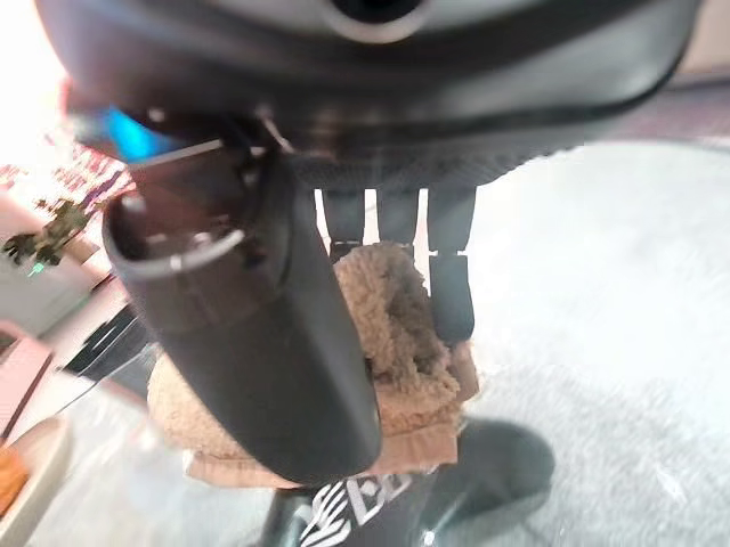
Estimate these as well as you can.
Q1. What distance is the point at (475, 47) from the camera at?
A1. 1.7 in.

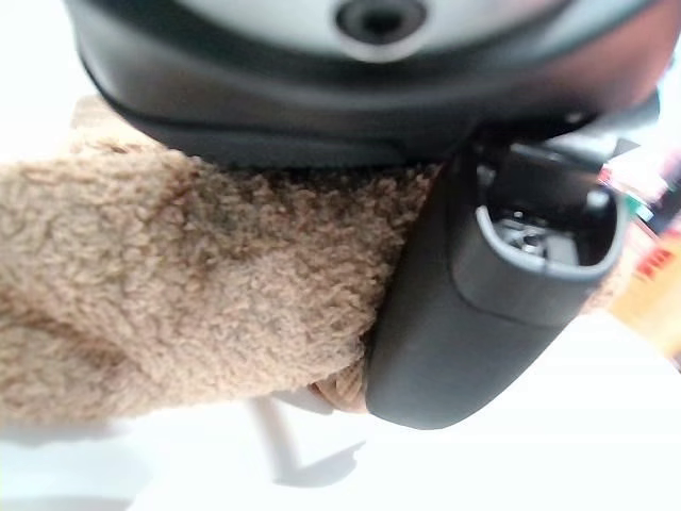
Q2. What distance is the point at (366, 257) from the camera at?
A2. 2.7 in.

